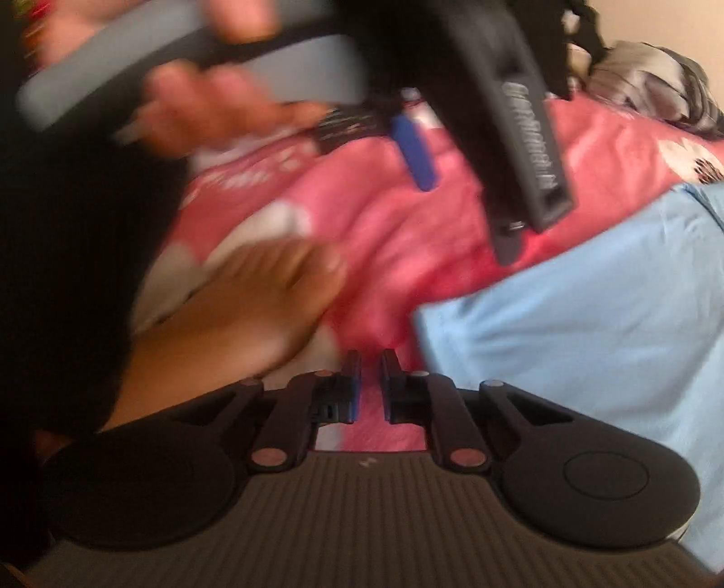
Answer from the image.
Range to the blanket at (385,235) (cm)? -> roughly 23 centimetres
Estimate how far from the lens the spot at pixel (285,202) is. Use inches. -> roughly 10 inches
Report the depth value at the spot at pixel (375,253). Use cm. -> roughly 23 centimetres
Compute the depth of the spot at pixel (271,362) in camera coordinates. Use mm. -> roughly 184 millimetres
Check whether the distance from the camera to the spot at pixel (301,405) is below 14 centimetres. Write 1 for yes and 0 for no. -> 1
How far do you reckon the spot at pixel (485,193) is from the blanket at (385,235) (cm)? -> roughly 11 centimetres
